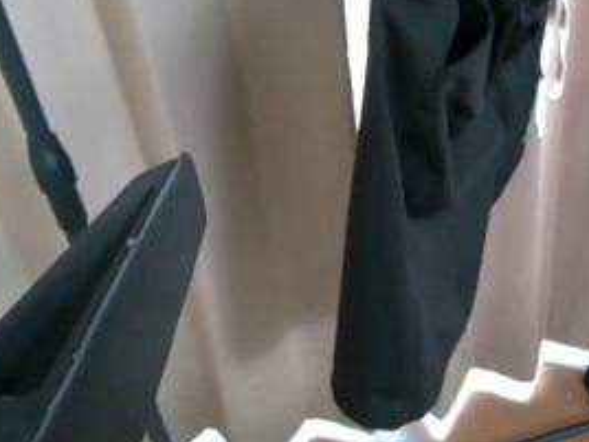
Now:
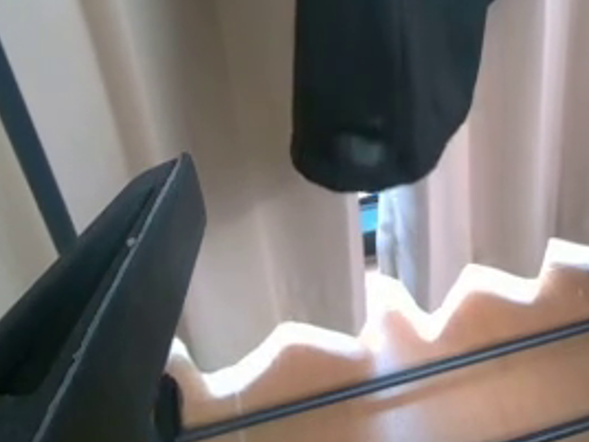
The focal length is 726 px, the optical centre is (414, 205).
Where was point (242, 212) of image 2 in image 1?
[279, 337]
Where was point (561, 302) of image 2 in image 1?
[553, 404]
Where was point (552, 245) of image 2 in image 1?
[545, 346]
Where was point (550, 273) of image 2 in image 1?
[543, 375]
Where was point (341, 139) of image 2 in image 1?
[380, 405]
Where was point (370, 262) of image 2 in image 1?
hidden
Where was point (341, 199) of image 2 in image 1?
hidden
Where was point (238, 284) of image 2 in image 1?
[274, 399]
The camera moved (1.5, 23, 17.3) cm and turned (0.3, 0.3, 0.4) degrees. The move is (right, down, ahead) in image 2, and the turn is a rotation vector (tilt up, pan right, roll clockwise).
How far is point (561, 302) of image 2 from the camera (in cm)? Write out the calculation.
Match in image 1: (553, 404)
Lens distortion: small
Corrected for the turn = (553, 404) rotated by (-0.3, -0.3, -0.4) degrees = (551, 407)
Disparity in y = 407 - 302 = 105 px
Pixels from centre = 407 - 205 = 202 px
Depth = (focal length * move down - pixels from centre * move ahead) / disparity = (726 * 23 - 202 * 17.3) / 105 = (16698 - 3494.6) / 105 = 13203.4 / 105 = 125.7 cm
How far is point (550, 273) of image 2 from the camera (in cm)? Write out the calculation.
Match in image 1: (543, 375)
Lens distortion: small
Corrected for the turn = (543, 375) rotated by (-0.3, -0.3, -0.4) degrees = (540, 378)
Disparity in y = 378 - 273 = 105 px
Pixels from centre = 378 - 205 = 173 px
Depth = (focal length * move down - pixels from centre * move ahead) / disparity = (726 * 23 - 173 * 17.3) / 105 = (16698 - 2992.9) / 105 = 13705.1 / 105 = 130.5 cm
